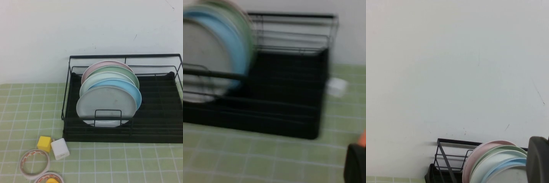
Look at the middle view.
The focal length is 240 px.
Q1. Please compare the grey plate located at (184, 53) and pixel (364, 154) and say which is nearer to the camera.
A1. Pixel (364, 154)

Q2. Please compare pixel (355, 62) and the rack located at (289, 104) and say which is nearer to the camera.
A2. The rack located at (289, 104)

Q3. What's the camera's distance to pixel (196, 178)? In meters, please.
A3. 0.366 meters

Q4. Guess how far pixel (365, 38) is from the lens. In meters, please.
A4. 0.623 meters

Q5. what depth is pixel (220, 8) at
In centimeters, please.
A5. 47.5 centimeters

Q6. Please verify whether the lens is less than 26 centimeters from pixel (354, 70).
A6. No

